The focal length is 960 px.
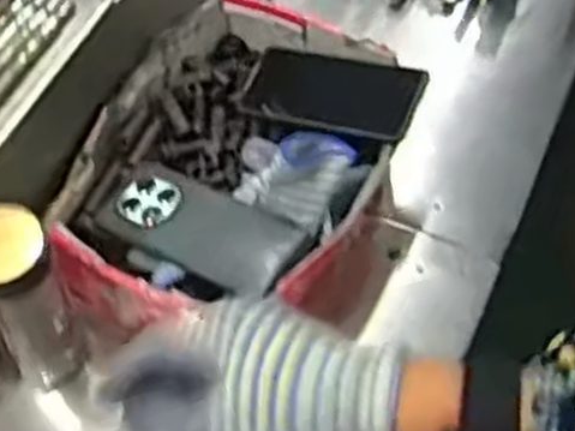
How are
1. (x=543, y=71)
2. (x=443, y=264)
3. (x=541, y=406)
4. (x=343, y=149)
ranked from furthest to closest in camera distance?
(x=543, y=71) → (x=443, y=264) → (x=343, y=149) → (x=541, y=406)

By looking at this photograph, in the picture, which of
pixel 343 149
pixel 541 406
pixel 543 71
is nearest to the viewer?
pixel 541 406

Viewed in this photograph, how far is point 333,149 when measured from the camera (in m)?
0.76

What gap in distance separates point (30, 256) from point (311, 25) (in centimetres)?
35.5

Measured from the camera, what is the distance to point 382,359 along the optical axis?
1.347ft

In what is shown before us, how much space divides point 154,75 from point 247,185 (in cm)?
14.8

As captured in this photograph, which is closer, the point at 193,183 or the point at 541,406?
the point at 541,406

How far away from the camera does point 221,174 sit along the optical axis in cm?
80.9

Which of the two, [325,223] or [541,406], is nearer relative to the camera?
[541,406]

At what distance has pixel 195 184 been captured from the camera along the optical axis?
0.79 meters

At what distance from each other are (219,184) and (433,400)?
25.6 cm

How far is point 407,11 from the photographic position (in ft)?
3.37

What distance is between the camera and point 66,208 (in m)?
0.77

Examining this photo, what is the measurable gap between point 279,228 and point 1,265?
0.21 metres

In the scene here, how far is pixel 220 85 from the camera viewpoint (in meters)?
0.88

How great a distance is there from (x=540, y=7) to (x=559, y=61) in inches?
3.03

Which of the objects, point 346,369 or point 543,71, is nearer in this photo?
point 346,369

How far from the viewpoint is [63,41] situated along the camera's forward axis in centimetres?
75.8

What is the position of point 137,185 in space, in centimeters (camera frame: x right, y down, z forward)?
(-12.0, -2.4, 77.8)

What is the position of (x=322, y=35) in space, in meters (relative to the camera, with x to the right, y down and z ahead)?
(0.032, -0.165, 0.877)

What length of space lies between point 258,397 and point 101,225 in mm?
380

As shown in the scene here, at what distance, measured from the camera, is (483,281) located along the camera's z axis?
2.775 feet

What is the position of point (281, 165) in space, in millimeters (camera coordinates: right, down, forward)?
(-5, -39, 744)
